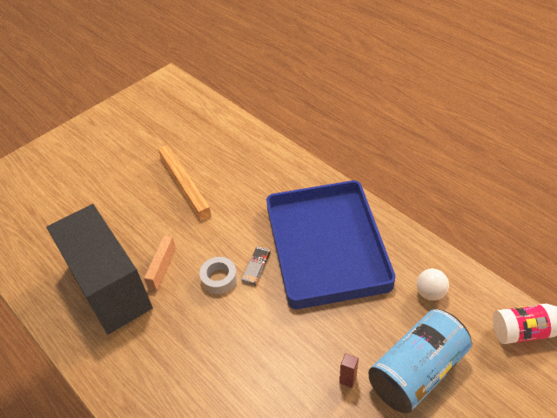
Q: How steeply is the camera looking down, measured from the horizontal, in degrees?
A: 49
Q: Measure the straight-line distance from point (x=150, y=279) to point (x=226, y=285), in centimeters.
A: 10.6
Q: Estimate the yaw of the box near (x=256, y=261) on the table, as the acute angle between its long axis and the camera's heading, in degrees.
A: 23
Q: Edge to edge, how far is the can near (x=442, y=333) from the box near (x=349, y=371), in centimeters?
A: 1.4
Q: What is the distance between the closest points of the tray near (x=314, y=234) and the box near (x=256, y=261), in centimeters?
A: 0.9
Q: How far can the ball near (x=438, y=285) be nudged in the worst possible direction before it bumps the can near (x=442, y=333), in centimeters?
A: 3.2
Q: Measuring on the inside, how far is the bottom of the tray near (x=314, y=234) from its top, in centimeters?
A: 2.0
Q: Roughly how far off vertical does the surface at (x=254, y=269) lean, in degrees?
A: 90
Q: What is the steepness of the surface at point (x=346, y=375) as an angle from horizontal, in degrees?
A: 90
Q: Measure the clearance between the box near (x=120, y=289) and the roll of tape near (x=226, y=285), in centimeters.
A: 7.5
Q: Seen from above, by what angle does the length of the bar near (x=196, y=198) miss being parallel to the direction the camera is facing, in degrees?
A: 26
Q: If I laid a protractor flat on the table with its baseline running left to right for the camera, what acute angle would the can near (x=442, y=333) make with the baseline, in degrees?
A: 42
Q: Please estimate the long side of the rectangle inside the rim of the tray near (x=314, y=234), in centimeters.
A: 19.0
